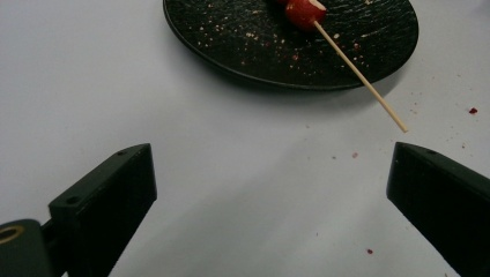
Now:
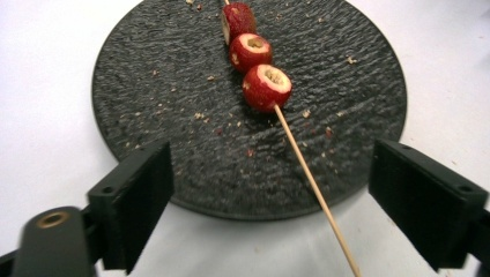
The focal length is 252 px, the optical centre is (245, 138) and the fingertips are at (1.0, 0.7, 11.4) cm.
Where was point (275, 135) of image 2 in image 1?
[313, 49]
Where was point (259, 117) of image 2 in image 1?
[298, 38]
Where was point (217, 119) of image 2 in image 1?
[265, 38]
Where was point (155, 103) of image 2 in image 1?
[213, 24]
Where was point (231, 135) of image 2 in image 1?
[278, 48]
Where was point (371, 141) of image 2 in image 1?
[393, 49]
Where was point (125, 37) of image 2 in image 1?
out of view
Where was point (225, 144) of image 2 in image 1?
[275, 53]
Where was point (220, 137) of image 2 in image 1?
[269, 49]
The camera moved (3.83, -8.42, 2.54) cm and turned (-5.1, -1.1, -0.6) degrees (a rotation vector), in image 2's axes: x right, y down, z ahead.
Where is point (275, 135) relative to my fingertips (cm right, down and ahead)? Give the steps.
Same point in image 1: (313, 49)
Lens distortion: small
With the camera's turn undone = (313, 49) rotated by (5.1, 1.1, 0.6) degrees = (322, 23)
Disparity in y = 23 - 135 = -112 px
Pixels from centre = 23 - 138 = -115 px
Depth = (focal length · move down - pixels from centre · move ahead) / disparity = (252 · (-8.42) - (-115) · 2.54) / (-112) = (-2121.84 - (-292.1)) / (-112) = -1829.74 / (-112) = 16.3 cm
Right of the camera = (x - centre x) · depth / focal length = (275 - 245) · 16.3 / 252 = 1.9 cm
Down from the camera = (y - centre y) · depth / focal length = (135 - 138) · 16.3 / 252 = -0.2 cm
Offset = (right, down, depth) - fingertips = (1.9, -0.2, 16.3) - (1.0, 0.7, 11.4) = (0.9, -0.9, 4.9) cm
Between the fingers? no
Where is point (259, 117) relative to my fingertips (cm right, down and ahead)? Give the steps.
Same point in image 1: (298, 38)
Lens distortion: small
With the camera's turn undone = (298, 38) rotated by (5.1, 1.1, 0.6) degrees = (307, 11)
Disparity in y = 11 - 117 = -106 px
Pixels from centre = 11 - 138 = -127 px
Depth = (focal length · move down - pixels from centre · move ahead) / disparity = (252 · (-8.42) - (-127) · 2.54) / (-106) = (-2121.84 - (-322.58)) / (-106) = -1799.26 / (-106) = 17.0 cm
Right of the camera = (x - centre x) · depth / focal length = (259 - 245) · 17.0 / 252 = 0.9 cm
Down from the camera = (y - centre y) · depth / focal length = (117 - 138) · 17.0 / 252 = -1.4 cm
Offset = (right, down, depth) - fingertips = (0.9, -1.4, 17.0) - (1.0, 0.7, 11.4) = (-0.1, -2.1, 5.6) cm
Between the fingers? no
